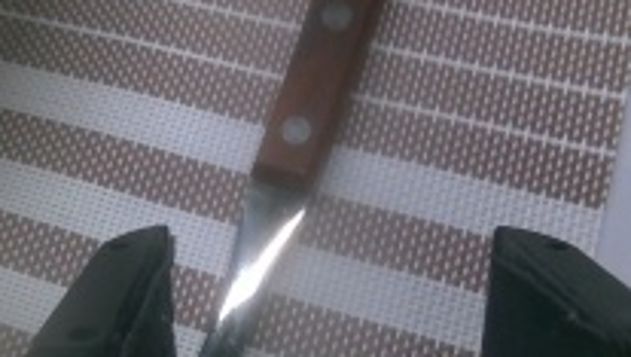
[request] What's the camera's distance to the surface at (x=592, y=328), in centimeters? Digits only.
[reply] 7.3
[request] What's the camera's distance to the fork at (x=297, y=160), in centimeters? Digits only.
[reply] 13.5
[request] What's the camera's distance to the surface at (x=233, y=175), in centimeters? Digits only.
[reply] 13.9
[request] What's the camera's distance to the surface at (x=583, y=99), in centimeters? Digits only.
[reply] 14.1
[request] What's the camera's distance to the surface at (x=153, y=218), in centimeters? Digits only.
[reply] 13.7
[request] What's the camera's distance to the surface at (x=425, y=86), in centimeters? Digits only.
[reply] 14.4
